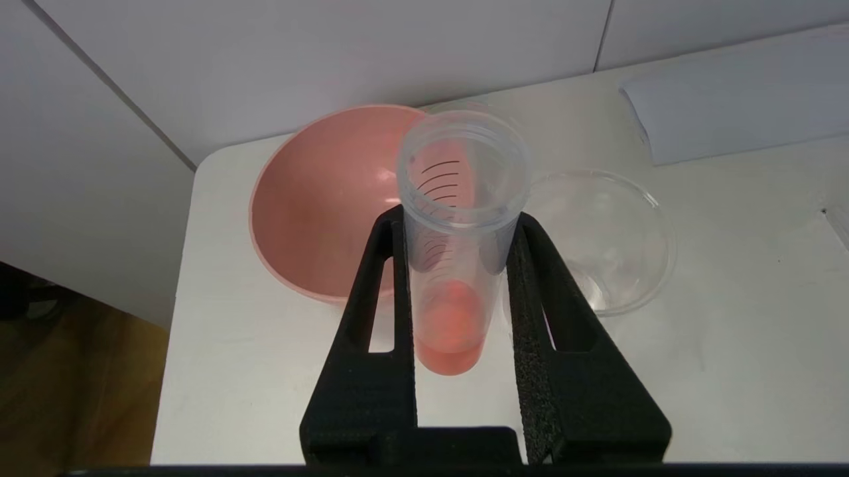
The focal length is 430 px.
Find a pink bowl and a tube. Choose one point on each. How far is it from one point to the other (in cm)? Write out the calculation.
Pink bowl: at (312, 198), depth ~ 33.0 cm
Tube: at (452, 277), depth ~ 11.6 cm
Difference in the image plane ~ 10.0 cm
Depth difference = 33.0 - 11.6 = 21.4 cm
Distance = sqrt(difference in the image plane**2 + depth difference**2) = sqrt(10.0**2 + 21.4**2) = 23.6 cm
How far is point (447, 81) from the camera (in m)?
0.383
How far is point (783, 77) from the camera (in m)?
0.356
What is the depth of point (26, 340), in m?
1.210
